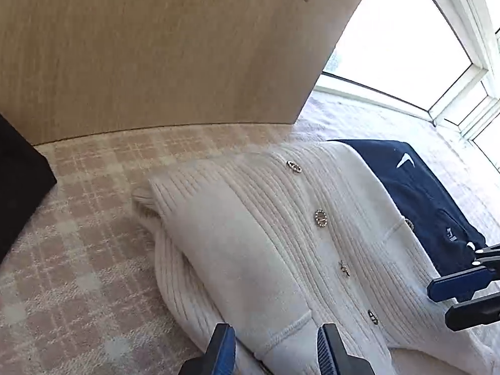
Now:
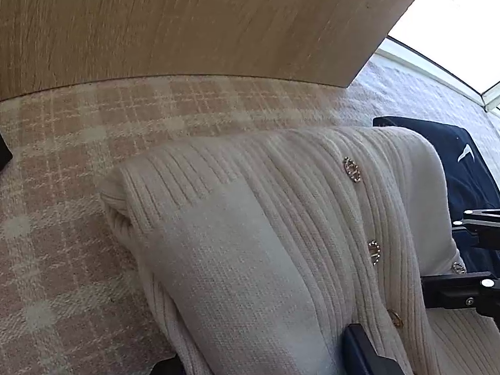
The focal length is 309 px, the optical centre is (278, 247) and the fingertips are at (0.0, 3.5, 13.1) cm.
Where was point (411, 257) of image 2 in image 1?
[364, 245]
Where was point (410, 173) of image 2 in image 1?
[341, 170]
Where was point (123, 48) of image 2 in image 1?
[126, 106]
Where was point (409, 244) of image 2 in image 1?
[355, 228]
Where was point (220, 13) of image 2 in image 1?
[190, 74]
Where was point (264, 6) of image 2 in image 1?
[223, 68]
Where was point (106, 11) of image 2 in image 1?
[115, 78]
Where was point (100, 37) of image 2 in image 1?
[110, 98]
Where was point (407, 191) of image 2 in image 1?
[342, 183]
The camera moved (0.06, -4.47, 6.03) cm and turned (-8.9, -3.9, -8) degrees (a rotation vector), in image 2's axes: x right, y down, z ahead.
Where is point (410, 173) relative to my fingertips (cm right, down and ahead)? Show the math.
Match in image 1: (341, 170)
Lens distortion: too large to triangulate
Depth ≈ 14.6 cm
Right of the camera ≈ 6.8 cm
Down from the camera ≈ -3.9 cm
From the fingertips = (right, down, depth) - fingertips = (6.8, -3.9, 14.6) - (0.0, 3.5, 13.1) = (6.8, -7.4, 1.5) cm
Between the fingers? no
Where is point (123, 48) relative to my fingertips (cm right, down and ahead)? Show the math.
Match in image 1: (126, 106)
Lens distortion: too large to triangulate
Depth ≈ 13.8 cm
Right of the camera ≈ -9.2 cm
Down from the camera ≈ -11.9 cm
From the fingertips = (right, down, depth) - fingertips = (-9.2, -11.9, 13.8) - (0.0, 3.5, 13.1) = (-9.2, -15.4, 0.7) cm
Between the fingers? no
